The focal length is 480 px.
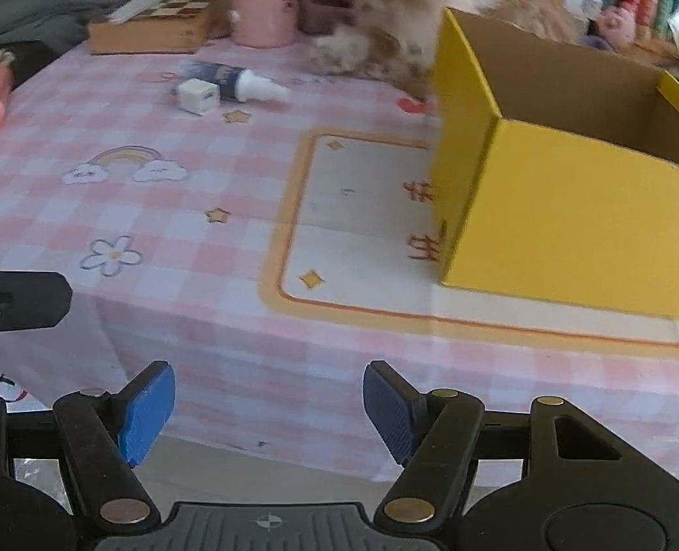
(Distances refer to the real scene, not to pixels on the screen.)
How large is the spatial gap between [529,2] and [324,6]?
0.282 metres

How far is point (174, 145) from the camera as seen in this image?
1.223 ft

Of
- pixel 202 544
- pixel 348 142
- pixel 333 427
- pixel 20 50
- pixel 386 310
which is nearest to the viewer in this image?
pixel 202 544

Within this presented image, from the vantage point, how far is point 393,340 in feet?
0.866

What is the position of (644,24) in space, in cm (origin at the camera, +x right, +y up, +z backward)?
(56.5, 42.6, -65.1)

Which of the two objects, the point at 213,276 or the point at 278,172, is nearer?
the point at 213,276

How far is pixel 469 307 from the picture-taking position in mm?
286

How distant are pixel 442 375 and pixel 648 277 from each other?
6.11 inches

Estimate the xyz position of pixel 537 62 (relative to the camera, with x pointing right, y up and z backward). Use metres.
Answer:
(0.183, 0.185, -0.378)

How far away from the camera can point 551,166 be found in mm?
226

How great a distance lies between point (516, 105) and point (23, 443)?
448 mm

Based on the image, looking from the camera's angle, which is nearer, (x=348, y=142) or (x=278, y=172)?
(x=278, y=172)

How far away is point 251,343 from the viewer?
0.263m

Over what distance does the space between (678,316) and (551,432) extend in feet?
1.008

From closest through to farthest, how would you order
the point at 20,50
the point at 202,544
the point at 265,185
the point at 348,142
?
the point at 202,544
the point at 265,185
the point at 348,142
the point at 20,50

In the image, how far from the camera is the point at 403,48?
1.521 ft

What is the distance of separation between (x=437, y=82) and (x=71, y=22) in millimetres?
511

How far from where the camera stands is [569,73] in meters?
0.380

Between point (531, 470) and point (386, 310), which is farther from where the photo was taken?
point (386, 310)

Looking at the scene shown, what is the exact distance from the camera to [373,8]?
446 mm

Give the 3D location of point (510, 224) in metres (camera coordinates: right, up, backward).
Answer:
(0.095, 0.027, -0.255)

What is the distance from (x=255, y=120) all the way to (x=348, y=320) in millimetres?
231

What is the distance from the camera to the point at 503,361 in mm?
261
